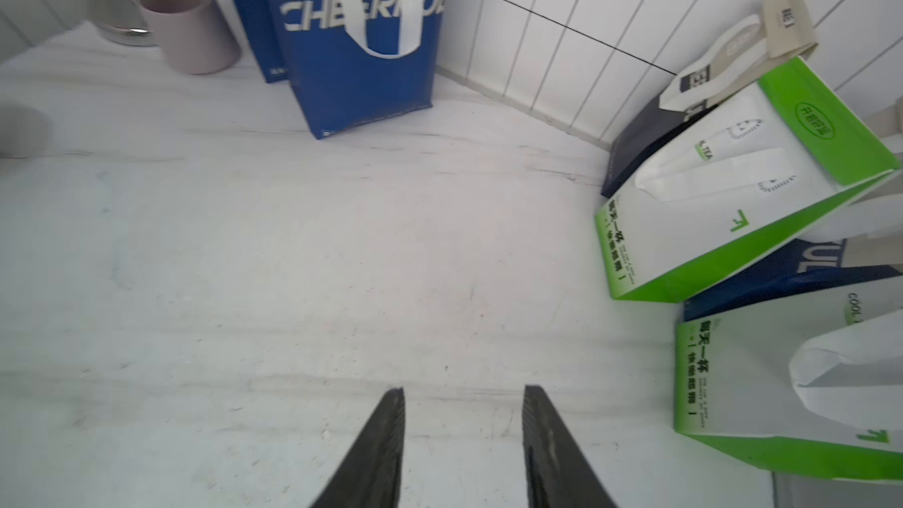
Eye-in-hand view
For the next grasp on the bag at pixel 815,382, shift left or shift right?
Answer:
My answer: right.
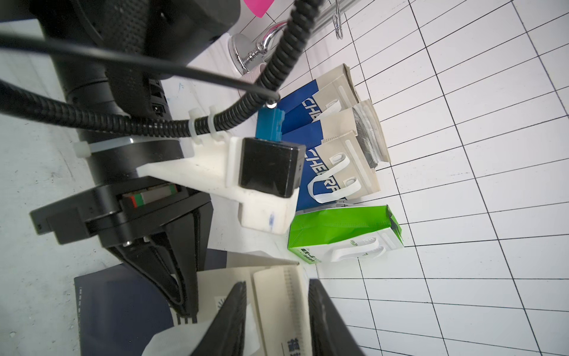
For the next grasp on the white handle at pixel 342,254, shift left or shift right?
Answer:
My answer: right.
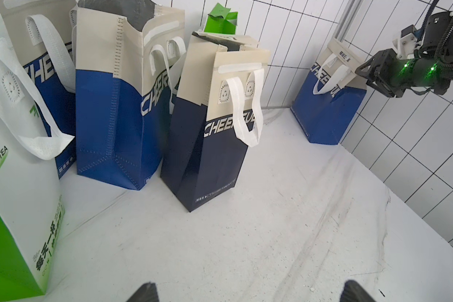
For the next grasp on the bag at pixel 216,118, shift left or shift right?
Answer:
My answer: left.
